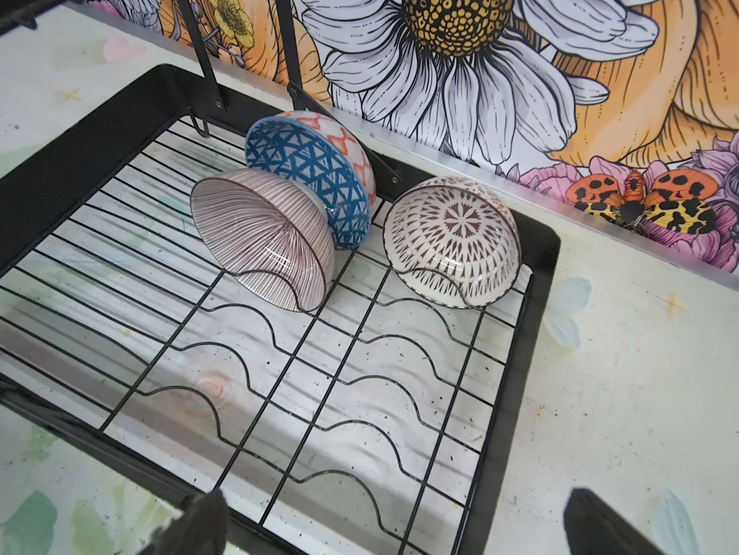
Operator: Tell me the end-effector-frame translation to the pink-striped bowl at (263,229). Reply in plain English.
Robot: I can touch the pink-striped bowl at (263,229) with my fingertips by moving 11.3cm to the left, 1.5cm up and 23.3cm forward.
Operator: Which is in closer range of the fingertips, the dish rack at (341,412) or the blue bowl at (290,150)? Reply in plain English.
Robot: Relative to the fingertips, the closer of the dish rack and the blue bowl at (290,150) is the dish rack.
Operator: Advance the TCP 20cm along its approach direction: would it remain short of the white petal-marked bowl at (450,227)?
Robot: Yes.
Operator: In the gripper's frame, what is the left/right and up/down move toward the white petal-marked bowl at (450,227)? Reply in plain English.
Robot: The end effector points straight at the white petal-marked bowl at (450,227) after shifting 5.1cm to the right and 1.2cm up.
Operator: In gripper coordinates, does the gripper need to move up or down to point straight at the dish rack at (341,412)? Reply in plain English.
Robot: To aim directly at the dish rack at (341,412), the end effector must shift, in its own frame, down.
